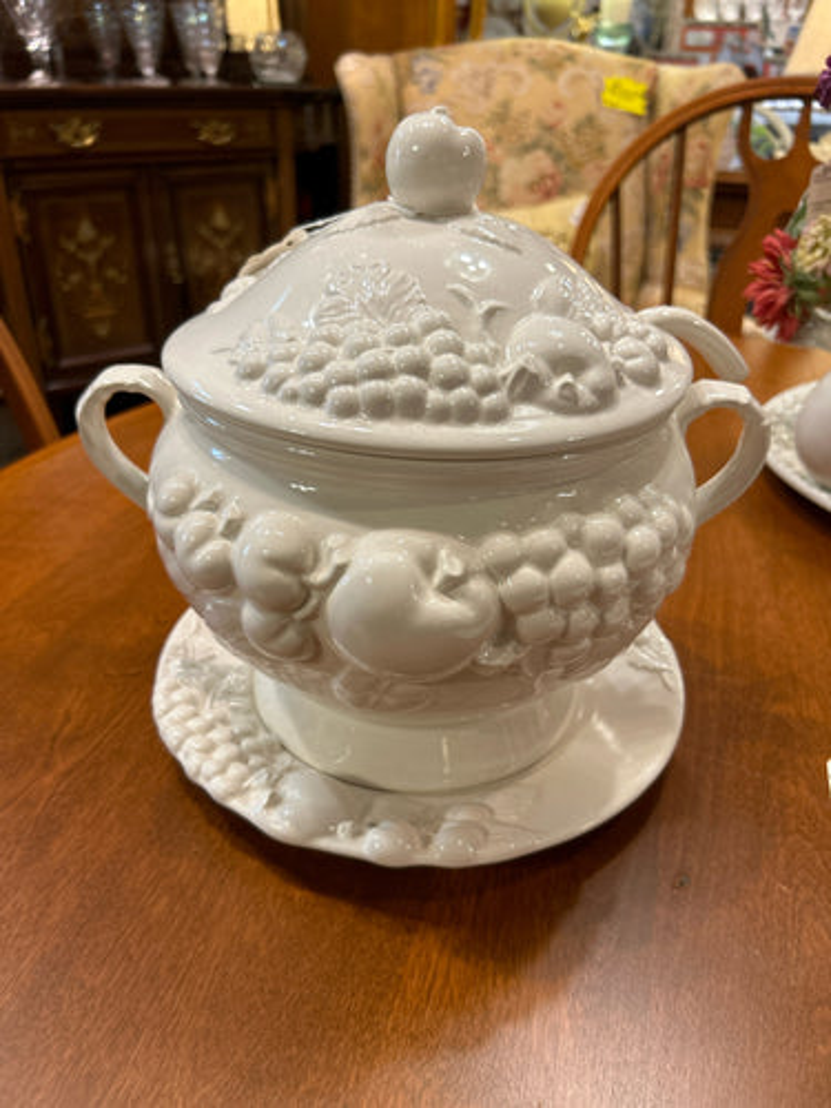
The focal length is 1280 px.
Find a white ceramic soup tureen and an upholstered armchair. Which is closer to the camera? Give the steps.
White ceramic soup tureen: at (419, 521), depth ~ 58.0 cm
Upholstered armchair: at (548, 140), depth ~ 237.9 cm
Comparison: 58.0 < 237.9
Closer to the camera: white ceramic soup tureen
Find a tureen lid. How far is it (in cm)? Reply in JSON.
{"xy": [426, 326], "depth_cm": 59.6}
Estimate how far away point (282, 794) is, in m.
0.685
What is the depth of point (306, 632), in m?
0.593
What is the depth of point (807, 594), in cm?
88.7
